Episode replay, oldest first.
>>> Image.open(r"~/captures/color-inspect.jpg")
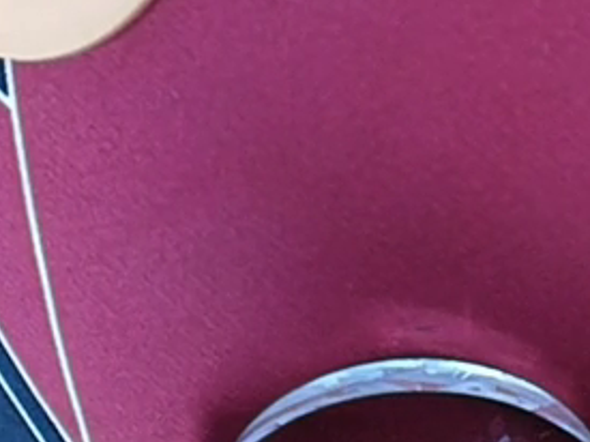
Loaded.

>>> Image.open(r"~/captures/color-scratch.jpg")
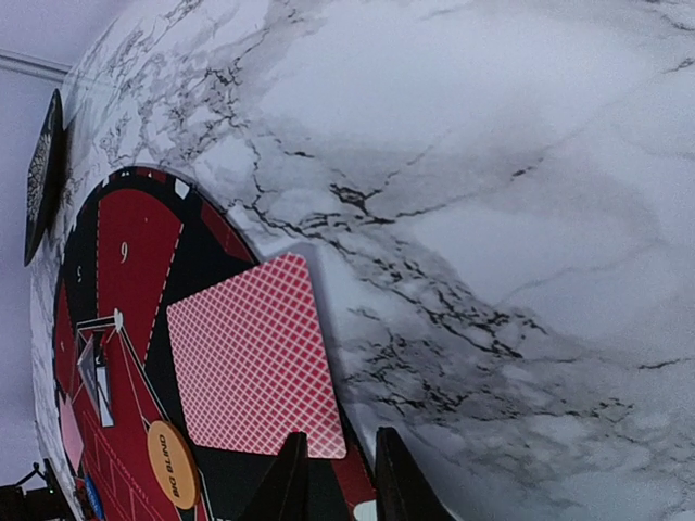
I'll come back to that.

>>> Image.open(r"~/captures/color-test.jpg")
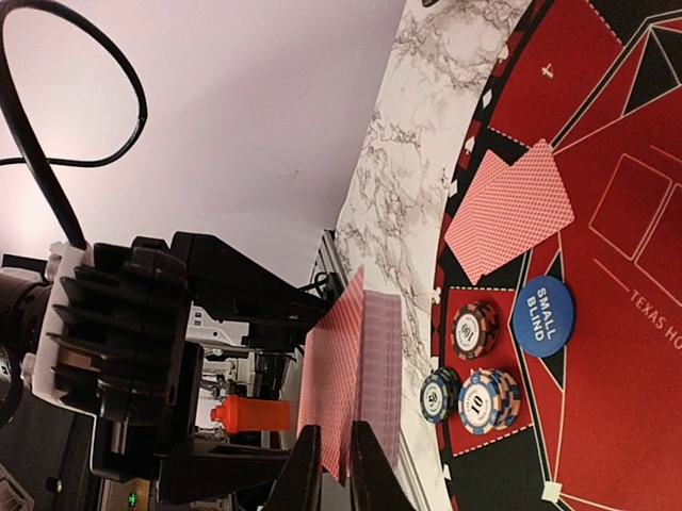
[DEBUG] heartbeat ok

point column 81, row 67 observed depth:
45.6 centimeters
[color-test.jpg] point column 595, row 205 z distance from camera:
16.6 centimeters
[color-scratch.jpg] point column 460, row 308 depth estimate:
8.7 centimeters
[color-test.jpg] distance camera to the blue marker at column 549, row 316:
18.6 centimeters
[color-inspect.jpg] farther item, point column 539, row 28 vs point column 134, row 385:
point column 134, row 385
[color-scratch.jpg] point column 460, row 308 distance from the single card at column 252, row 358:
7.5 centimeters
